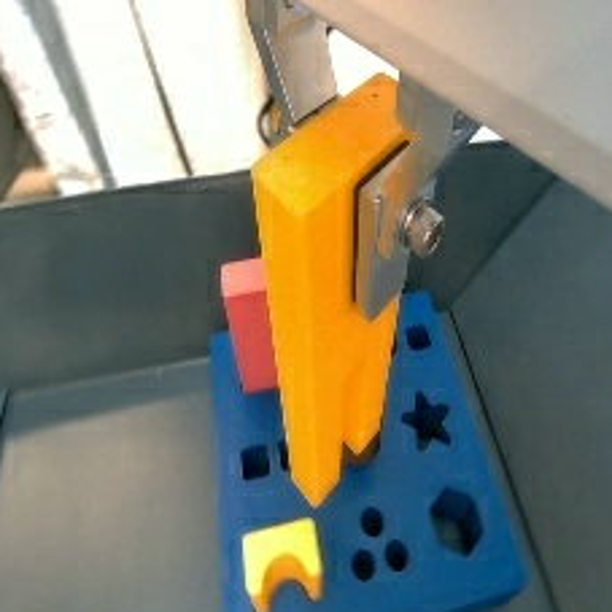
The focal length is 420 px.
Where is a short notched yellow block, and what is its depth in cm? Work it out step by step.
Pixel: (289, 551)
Opposite edges: (246, 577), (319, 558)
Apparent size = √((319 − 246)² + (577 − 558)²) = 75 px
Real size ≈ 4.8 cm
Distance = focal length × real size ÷ apparent size = 420 × 4.8 ÷ 75 = 26.9 cm
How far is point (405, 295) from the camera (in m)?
0.44
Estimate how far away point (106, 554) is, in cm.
36.8
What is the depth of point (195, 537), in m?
0.38
